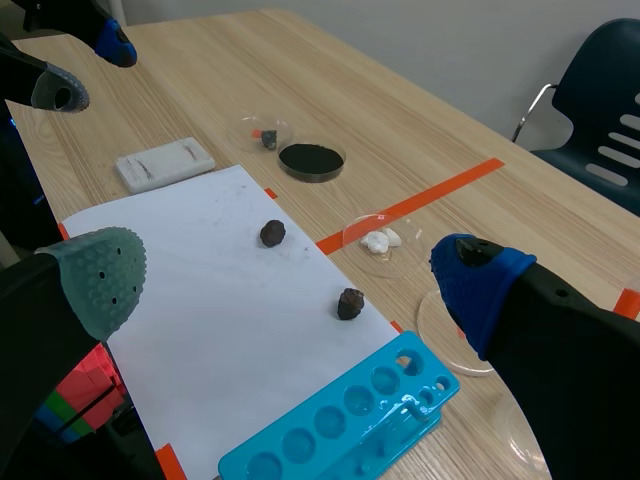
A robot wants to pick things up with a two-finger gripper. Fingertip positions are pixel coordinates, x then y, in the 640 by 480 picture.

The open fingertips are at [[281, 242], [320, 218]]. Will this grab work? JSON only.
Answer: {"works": false, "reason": "finger_hits_object"}

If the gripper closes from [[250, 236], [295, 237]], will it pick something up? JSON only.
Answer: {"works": true}

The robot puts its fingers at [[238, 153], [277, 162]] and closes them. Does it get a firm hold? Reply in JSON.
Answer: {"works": false, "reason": "misses"}

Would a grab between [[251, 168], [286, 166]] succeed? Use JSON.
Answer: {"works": false, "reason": "misses"}

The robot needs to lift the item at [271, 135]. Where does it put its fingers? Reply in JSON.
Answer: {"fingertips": [[254, 143], [283, 144]]}

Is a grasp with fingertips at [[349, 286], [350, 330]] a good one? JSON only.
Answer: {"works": true}

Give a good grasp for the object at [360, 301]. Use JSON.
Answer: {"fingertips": [[327, 301], [373, 315]]}

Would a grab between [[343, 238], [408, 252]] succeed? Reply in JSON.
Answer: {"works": false, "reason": "slips"}

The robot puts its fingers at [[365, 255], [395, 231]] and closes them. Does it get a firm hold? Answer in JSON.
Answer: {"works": true}

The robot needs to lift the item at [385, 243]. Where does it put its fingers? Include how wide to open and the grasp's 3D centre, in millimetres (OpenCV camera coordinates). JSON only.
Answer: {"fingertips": [[363, 261], [394, 225]], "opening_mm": 69, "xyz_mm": [58, 5, 425]}

